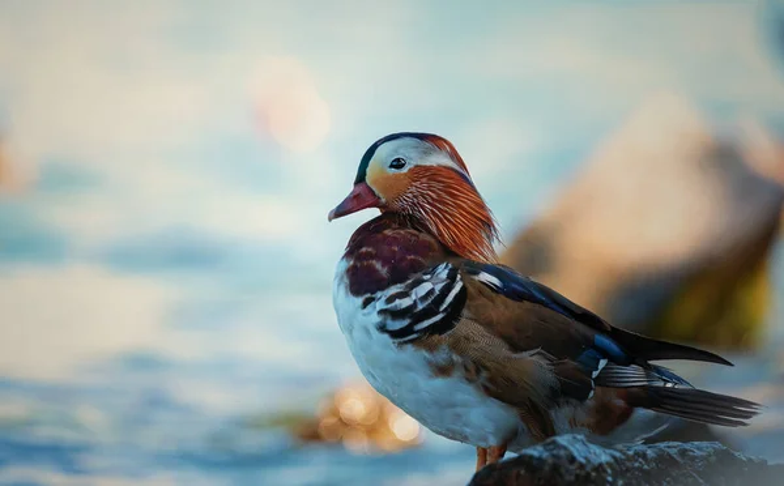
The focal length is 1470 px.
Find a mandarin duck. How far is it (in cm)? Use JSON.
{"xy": [485, 320], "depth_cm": 121.9}
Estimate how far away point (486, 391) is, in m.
1.210
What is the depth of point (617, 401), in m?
1.226
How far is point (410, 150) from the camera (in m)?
1.313
